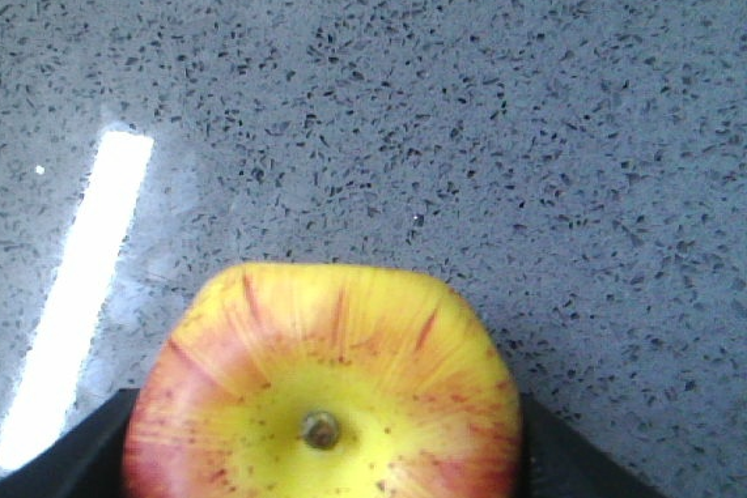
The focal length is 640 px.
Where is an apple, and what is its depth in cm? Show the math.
Pixel: (323, 438)
Opposite edges: (127, 437), (520, 437)
Apparent size = 520 - 127 = 393 px
Real size ≈ 6.3 cm
Depth = focal length × real size / apparent size = 640 × 6.3 / 393 = 10.3 cm
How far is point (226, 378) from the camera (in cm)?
10.2
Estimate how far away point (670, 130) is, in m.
0.17
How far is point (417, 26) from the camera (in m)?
0.18
